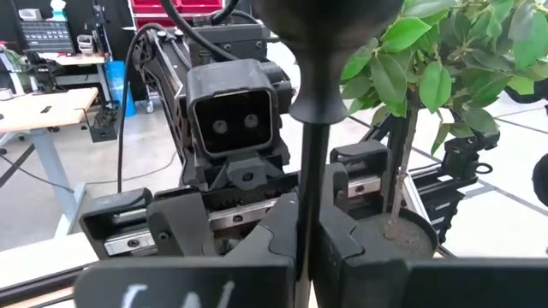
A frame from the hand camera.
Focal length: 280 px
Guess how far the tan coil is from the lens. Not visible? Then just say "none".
none
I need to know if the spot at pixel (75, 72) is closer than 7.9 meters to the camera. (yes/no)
Yes
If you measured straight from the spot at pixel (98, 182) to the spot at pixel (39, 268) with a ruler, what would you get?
About 2.05 meters
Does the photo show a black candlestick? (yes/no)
Yes
